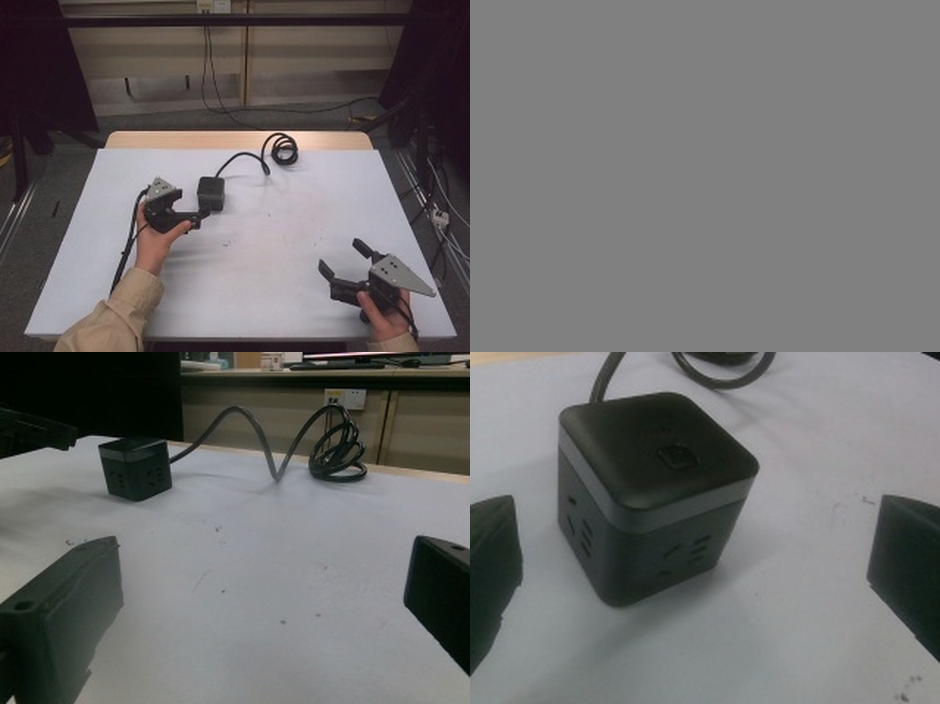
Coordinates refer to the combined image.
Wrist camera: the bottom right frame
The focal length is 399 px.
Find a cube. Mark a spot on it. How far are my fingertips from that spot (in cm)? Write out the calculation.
Where the fingertips would meet: pixel (690, 510), depth ~ 11.2 cm
Cube: pixel (654, 495), depth ~ 12.3 cm
Ahead = object depth - fingertip depth = 12.3 - 11.2 = 1.1 cm
Right of the fingertips ~ -1.0 cm
Down from the fingertips ~ -0.4 cm
Total distance = sqrt(ahead**2 + right**2 + down**2) = sqrt(1.1**2 + (-1.0)**2 + (-0.4)**2) = 1.5 cm
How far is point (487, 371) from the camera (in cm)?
26.8
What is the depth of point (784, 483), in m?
0.23
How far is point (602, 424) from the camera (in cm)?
14.5
